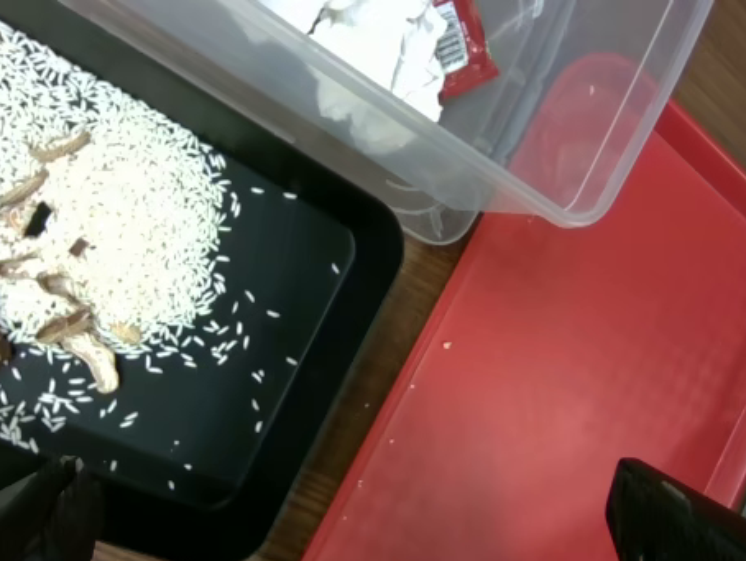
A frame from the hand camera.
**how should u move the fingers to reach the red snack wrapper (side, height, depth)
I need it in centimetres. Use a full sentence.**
Relative to the jaws and in their own frame, the red snack wrapper is 6 centimetres right, 6 centimetres up and 24 centimetres forward.

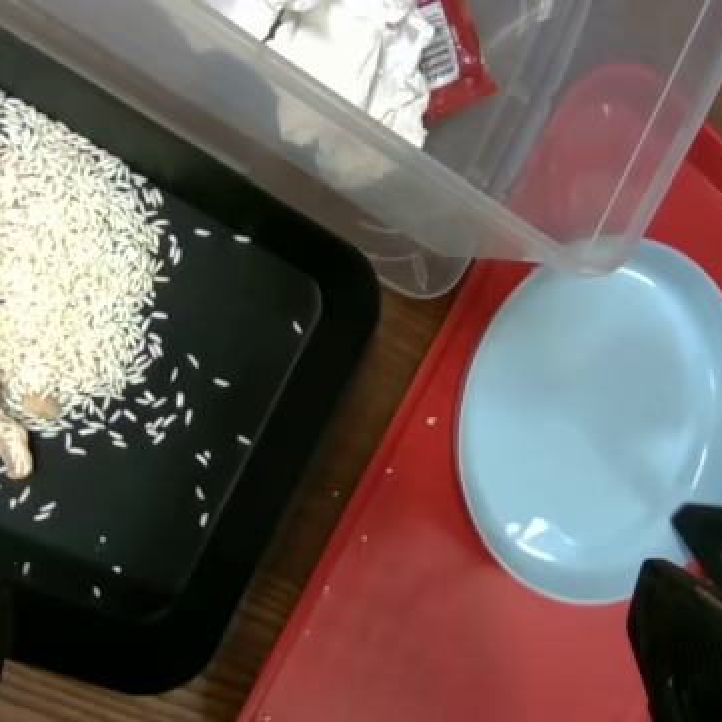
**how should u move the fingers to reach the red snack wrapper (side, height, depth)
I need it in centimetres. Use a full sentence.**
Relative to the jaws and in their own frame, the red snack wrapper is 6 centimetres right, 6 centimetres up and 24 centimetres forward.

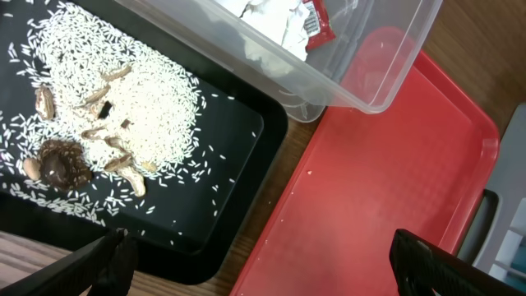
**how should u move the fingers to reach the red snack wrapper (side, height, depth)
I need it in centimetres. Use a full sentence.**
Relative to the jaws and in their own frame, the red snack wrapper is 6 centimetres right, 6 centimetres up and 24 centimetres forward.

